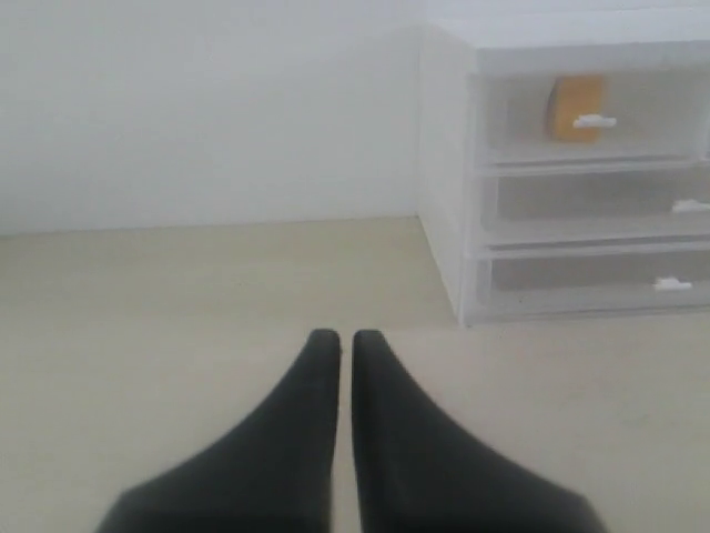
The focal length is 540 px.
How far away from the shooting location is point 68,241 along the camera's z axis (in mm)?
693

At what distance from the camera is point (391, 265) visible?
1.941 ft

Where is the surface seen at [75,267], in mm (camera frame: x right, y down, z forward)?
(-316, 29, 629)

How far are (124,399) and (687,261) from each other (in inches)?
18.71

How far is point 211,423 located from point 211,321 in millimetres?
134

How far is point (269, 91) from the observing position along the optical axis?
2.074ft

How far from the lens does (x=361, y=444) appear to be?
0.101 m

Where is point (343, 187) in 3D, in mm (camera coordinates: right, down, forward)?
(-12, -69, 685)

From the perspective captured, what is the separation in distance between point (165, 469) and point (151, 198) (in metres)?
0.407

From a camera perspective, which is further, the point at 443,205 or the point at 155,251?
the point at 155,251

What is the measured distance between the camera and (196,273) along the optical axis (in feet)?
1.963

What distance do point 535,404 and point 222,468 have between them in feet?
1.228

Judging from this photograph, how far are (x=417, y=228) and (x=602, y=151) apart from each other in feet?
0.906

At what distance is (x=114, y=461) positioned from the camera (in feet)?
1.208

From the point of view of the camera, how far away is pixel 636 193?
17.67 inches

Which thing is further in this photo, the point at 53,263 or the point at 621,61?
the point at 53,263

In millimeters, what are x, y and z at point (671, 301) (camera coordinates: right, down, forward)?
(281, 53, 487)

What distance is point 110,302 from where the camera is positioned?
0.554 meters

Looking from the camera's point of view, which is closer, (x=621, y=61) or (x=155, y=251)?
(x=621, y=61)

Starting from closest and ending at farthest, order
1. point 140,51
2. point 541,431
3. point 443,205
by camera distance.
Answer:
point 541,431
point 443,205
point 140,51

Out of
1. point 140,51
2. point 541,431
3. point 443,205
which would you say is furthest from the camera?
point 140,51

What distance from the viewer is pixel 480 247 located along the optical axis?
0.455m

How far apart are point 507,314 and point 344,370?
40.3cm
